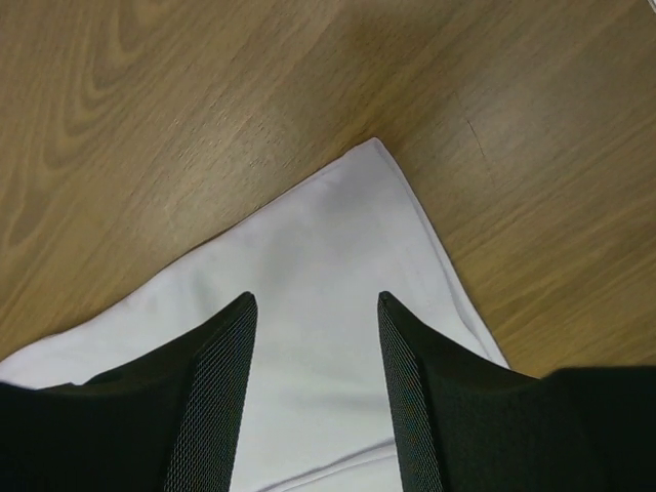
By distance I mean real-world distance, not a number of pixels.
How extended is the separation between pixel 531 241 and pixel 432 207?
4.9 cm

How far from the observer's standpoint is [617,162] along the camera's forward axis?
0.540ft

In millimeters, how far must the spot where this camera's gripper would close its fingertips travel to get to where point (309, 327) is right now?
75

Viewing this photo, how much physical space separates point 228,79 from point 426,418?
5.87 inches

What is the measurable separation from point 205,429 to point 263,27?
0.143 m

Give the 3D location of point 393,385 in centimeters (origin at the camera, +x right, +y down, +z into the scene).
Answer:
(1.8, 4.0, 11.5)

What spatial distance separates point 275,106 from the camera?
169mm

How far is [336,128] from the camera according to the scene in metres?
0.170

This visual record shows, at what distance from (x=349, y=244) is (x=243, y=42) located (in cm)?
9.8

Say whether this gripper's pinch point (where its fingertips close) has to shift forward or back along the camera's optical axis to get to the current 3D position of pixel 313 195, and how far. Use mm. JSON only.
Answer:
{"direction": "forward", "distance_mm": 35}

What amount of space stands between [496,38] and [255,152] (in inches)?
4.18

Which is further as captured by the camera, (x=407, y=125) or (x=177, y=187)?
(x=177, y=187)

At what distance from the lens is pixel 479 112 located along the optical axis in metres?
0.161

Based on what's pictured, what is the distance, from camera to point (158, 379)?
7.4 cm

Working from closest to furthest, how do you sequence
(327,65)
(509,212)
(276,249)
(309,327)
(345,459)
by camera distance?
1. (327,65)
2. (509,212)
3. (276,249)
4. (309,327)
5. (345,459)

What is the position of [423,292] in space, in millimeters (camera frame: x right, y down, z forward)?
(47, 22, 203)

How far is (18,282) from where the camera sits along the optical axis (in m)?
0.228

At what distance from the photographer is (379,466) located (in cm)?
27.0

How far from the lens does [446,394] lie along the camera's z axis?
0.203 ft

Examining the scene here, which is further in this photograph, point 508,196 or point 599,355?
point 599,355

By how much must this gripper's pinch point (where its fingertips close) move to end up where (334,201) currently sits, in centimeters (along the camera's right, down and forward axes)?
(0.8, -4.1, 3.5)

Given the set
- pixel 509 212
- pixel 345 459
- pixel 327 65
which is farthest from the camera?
pixel 345 459

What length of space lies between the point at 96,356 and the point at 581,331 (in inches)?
10.96

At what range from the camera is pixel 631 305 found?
19.4 centimetres

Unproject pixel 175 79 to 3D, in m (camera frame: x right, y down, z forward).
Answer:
(-0.065, -0.071, 0.168)

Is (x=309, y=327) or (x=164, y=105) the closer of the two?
(x=164, y=105)

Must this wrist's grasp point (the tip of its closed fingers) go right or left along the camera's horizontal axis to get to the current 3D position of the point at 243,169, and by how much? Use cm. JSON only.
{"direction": "left", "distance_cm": 3.4}
